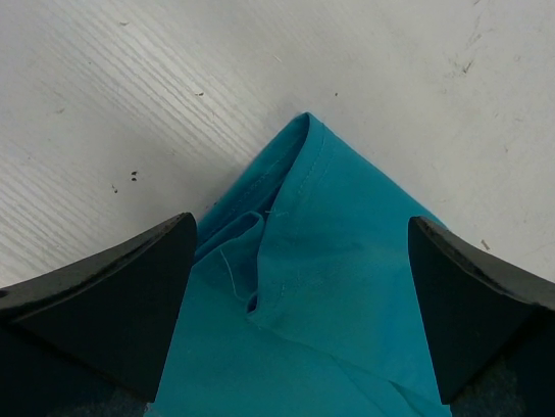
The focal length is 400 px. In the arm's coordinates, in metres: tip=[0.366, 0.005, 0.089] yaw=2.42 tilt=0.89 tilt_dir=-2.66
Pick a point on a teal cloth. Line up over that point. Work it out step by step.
Teal cloth: pixel (299, 322)
Going straight down, the gripper lands at: (255, 200)
Offset right in the image ≈ 0.019 m
Offset up in the image ≈ -0.064 m
Image right, in the arm's axes = (cos(yaw), sin(yaw)) = (cos(2.42), sin(2.42)) = (-0.751, 0.661)
Image up, in the arm's axes = (-sin(yaw), cos(yaw)) = (-0.661, -0.751)
Move = offset right × image right + offset up × image up = 0.019 × (-0.751, 0.661) + (-0.064) × (-0.661, -0.751) = (0.028, 0.061) m
Target = tip + move = (0.366, 0.005) + (0.028, 0.061) = (0.394, 0.066) m
Length of the move = √(0.028² + 0.061²) = 0.067 m
Lined up before moving (within 0.02 m)? 0.067 ≥ 0.02, so no
